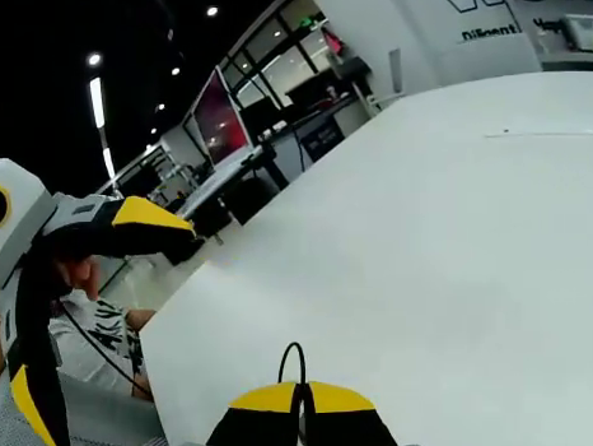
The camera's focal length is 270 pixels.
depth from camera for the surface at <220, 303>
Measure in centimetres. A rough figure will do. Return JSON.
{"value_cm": 35}
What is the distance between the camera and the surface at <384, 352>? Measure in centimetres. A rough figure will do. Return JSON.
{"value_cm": 17}
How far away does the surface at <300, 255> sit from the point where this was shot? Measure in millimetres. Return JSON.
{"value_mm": 345}
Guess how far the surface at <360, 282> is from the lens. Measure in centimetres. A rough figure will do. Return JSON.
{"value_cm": 24}
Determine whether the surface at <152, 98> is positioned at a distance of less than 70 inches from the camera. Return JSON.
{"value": false}
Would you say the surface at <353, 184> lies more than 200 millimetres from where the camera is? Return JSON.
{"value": true}
